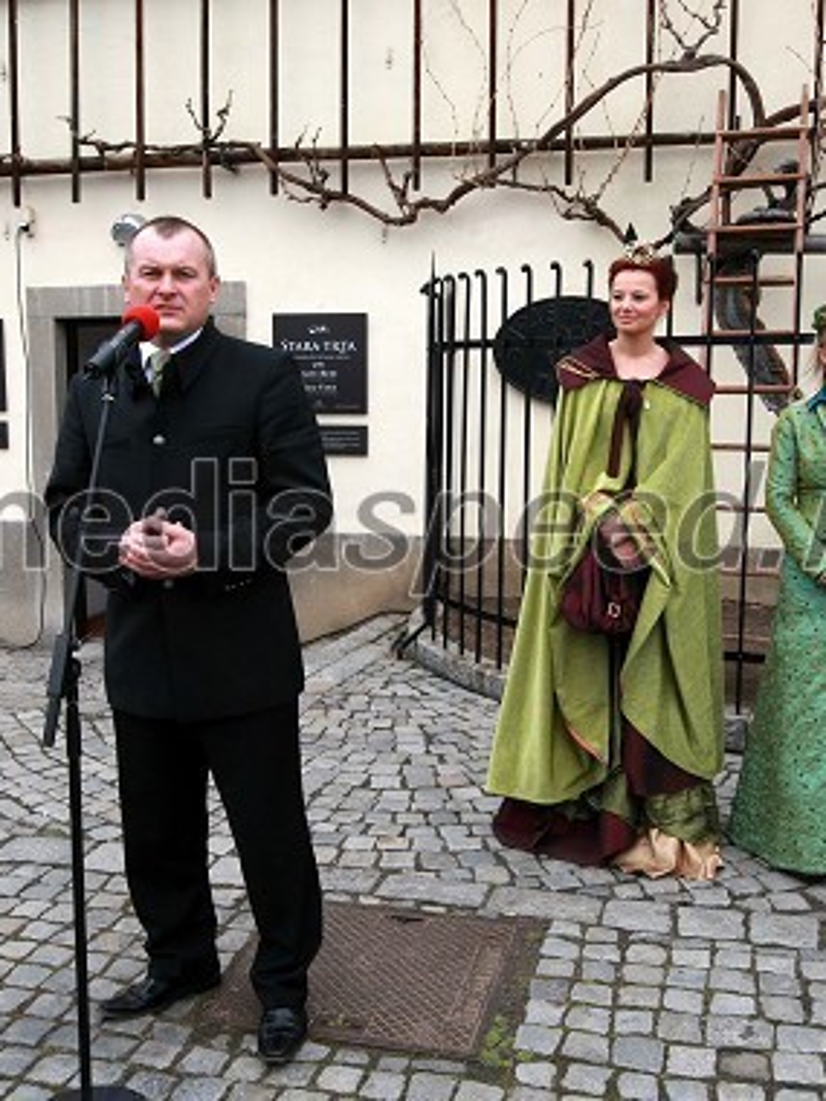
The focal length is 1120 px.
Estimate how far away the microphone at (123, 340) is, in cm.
210.0
